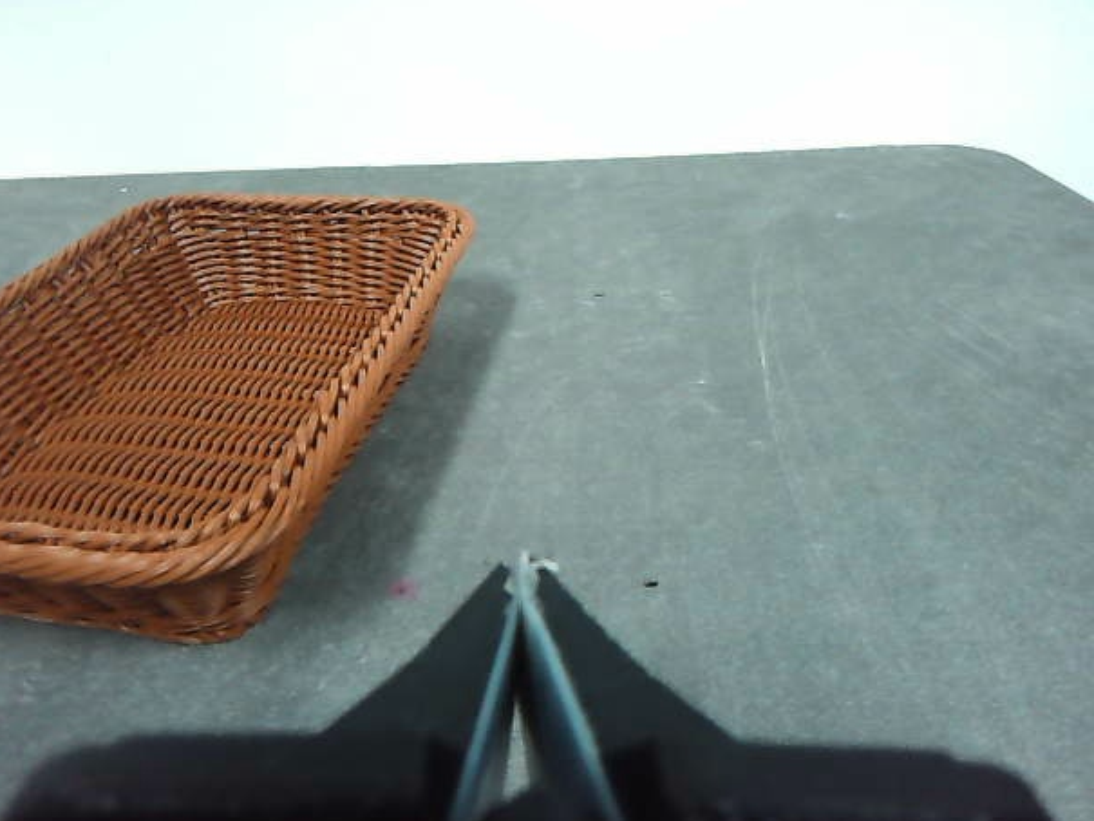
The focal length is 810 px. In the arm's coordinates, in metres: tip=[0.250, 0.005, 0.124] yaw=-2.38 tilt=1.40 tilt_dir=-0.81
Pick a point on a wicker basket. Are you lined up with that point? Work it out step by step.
Wicker basket: at (160, 400)
Where the gripper would land, going straight down: below the picture
Offset right in the picture ≈ -0.170 m
Offset up in the picture ≈ 0.227 m
Picture right, in the arm's axes = (cos(yaw), sin(yaw)) = (cos(-2.38), sin(-2.38)) = (-0.724, -0.690)
Picture up, in the arm's axes = (-sin(yaw), cos(yaw)) = (0.690, -0.724)
Move = offset right × picture right + offset up × picture up = -0.170 × (-0.724, -0.690) + 0.227 × (0.690, -0.724) = (0.280, -0.047) m
Target = tip + move = (0.250, 0.005) + (0.280, -0.047) = (0.530, -0.042) m
Distance to move = √(0.280² + (-0.047)²) = 0.284 m
Lined up (within 0.02 m)? 0.284 ≥ 0.02, so no
